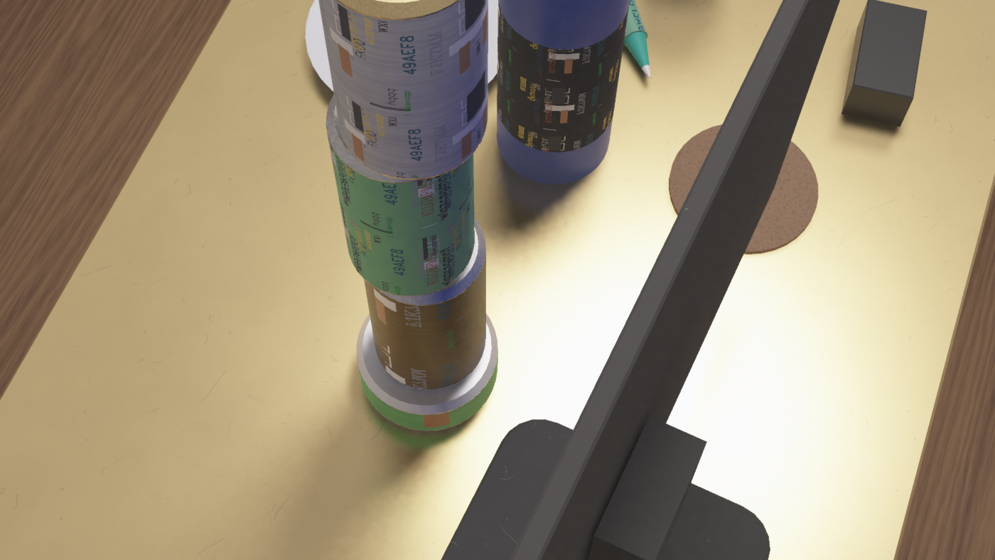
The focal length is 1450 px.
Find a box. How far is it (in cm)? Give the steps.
Location: (884, 62)
Opposite edges: (851, 56), (918, 68)
Apparent size = sqrt((918 - 851)**2 + (68 - 56)**2) = 68 px
Actual size ~ 4.4 cm
Distance from the camera = focal length * actual size / apparent size = 1450 * 4.4 / 68 = 93.8 cm
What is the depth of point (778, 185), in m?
0.950
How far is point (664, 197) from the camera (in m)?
0.950
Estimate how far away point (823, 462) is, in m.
0.868
